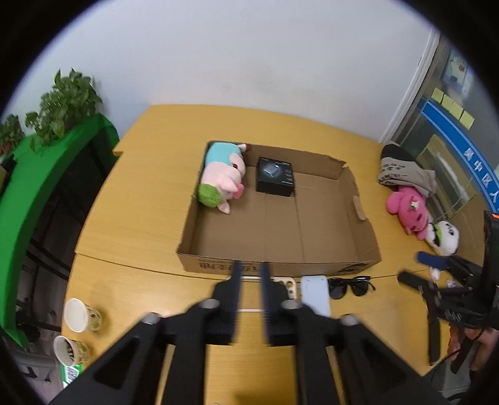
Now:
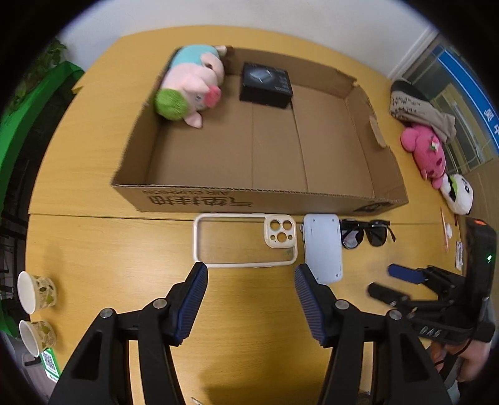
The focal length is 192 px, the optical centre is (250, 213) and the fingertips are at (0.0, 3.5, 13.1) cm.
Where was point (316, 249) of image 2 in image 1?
[310, 300]
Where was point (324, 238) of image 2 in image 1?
[316, 292]
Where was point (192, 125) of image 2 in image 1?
[223, 211]
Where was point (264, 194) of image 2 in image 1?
[274, 265]
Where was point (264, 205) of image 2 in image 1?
[274, 271]
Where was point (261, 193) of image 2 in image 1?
[272, 264]
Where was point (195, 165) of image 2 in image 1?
[226, 241]
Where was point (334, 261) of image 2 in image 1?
[323, 308]
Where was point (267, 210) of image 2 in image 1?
[275, 274]
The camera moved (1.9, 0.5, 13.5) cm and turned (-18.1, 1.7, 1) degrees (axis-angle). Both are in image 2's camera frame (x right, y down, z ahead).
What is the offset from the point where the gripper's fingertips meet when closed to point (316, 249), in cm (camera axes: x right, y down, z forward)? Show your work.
Match in image 1: (310, 300)
Lens distortion: too large to triangulate
Depth: about 26.1 cm
Right of the camera: about 9.6 cm
Down from the camera: about 5.1 cm
Offset = (right, down, depth) - fingertips = (9.6, 5.1, 26.1) - (0.0, 3.5, 13.1) = (9.6, 1.6, 13.0) cm
Is that point where the fingertips would close? no
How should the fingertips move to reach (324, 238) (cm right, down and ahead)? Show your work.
Match in image 1: (316, 292)
Lens distortion: too large to triangulate
Depth: about 26.6 cm
Right of the camera: about 11.0 cm
Down from the camera: about 3.7 cm
Offset = (right, down, depth) - fingertips = (11.0, 3.7, 26.6) - (0.0, 3.5, 13.1) = (11.0, 0.2, 13.5) cm
Is that point where the fingertips would close? no
